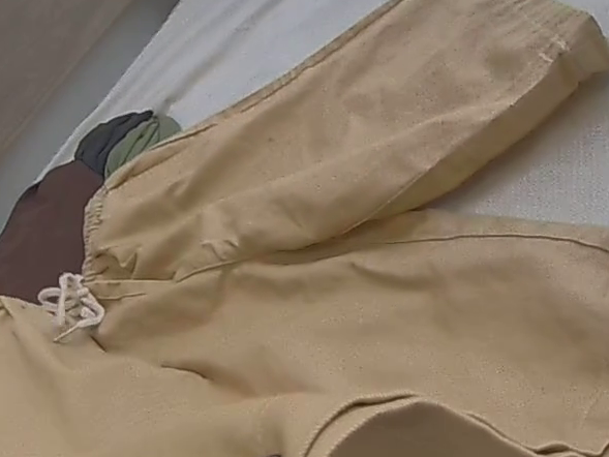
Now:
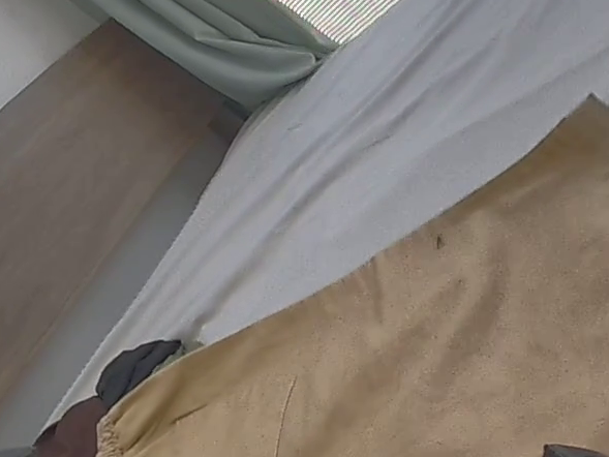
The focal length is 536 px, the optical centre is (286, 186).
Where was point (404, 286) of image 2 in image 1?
[337, 56]
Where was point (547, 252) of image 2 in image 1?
[439, 23]
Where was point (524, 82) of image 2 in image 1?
out of view
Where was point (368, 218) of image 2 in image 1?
[319, 14]
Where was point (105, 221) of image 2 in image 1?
[80, 27]
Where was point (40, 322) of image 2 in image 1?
[16, 114]
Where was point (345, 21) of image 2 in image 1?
out of view
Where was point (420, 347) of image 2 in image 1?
[342, 81]
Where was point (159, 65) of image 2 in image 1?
out of view
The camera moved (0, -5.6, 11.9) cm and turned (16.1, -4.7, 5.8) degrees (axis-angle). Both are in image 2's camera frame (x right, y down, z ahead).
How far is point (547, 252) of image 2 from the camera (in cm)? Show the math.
Match in image 1: (439, 23)
Lens distortion: too large to triangulate
Depth by eye ≈ 25.3 cm
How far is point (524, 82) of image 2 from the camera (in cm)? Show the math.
Match in image 1: out of view, so can't triangulate
Depth by eye ≈ 42.0 cm
